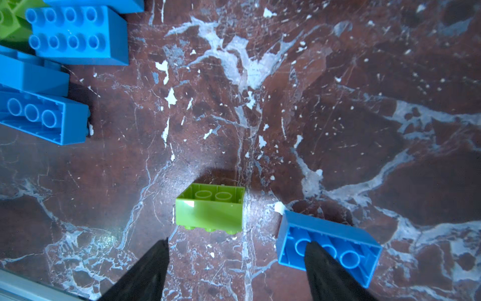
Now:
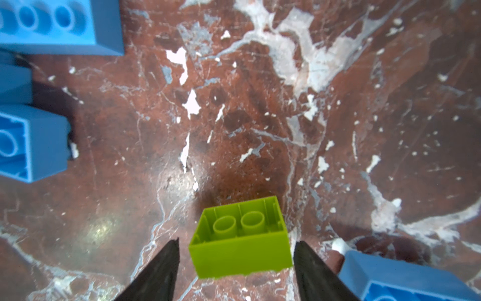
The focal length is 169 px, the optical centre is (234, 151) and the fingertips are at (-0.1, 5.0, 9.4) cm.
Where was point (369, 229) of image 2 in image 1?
[301, 194]
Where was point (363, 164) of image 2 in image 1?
[291, 142]
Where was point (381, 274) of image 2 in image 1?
[300, 220]
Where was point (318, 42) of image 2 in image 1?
[252, 56]
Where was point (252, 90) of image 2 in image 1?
[210, 88]
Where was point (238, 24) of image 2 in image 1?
[200, 45]
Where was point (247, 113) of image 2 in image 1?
[208, 104]
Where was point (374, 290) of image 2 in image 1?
[294, 232]
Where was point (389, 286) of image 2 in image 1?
[305, 229]
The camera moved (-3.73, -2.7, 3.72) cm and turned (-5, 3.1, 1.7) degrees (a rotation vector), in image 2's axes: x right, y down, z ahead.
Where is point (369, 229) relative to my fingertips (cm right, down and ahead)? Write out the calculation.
In image 1: (301, 194)
Lens distortion: small
Corrected for the turn = (301, 194) rotated by (5, -3.1, -1.7) degrees = (291, 176)
Disparity in x = 291 - 369 = -78 px
Pixels from centre = 291 - 234 = 57 px
Depth = (focal length * move right - pixels from centre * move ahead) / disparity = (169 * (-3.73) - 57 * 3.72) / (-78) = (-630.37 - 212.04) / (-78) = -842.41 / (-78) = 10.8 cm
Right of the camera ≈ 8.7 cm
Down from the camera ≈ 4.7 cm
From the fingertips = (right, down, depth) - fingertips = (8.7, 4.7, 10.8) - (-0.1, 5.0, 9.4) = (8.8, -0.3, 1.4) cm
Would closing now pinch that exact spot? no
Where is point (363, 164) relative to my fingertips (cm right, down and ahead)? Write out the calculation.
In image 1: (291, 142)
Lens distortion: small
Corrected for the turn = (291, 142) rotated by (5, -3.1, -1.7) degrees = (281, 126)
Disparity in x = 281 - 363 = -82 px
Pixels from centre = 281 - 234 = 47 px
Depth = (focal length * move right - pixels from centre * move ahead) / disparity = (169 * (-3.73) - 47 * 3.72) / (-82) = (-630.37 - 174.84) / (-82) = -805.21 / (-82) = 9.8 cm
Right of the camera = (x - centre x) * depth / focal length = (363 - 234) * 9.8 / 169 = 7.5 cm
Down from the camera = (y - centre y) * depth / focal length = (164 - 151) * 9.8 / 169 = 0.8 cm
From the fingertips = (right, down, depth) - fingertips = (7.5, 0.8, 9.8) - (-0.1, 5.0, 9.4) = (7.6, -4.2, 0.4) cm
Would closing now pinch that exact spot? no
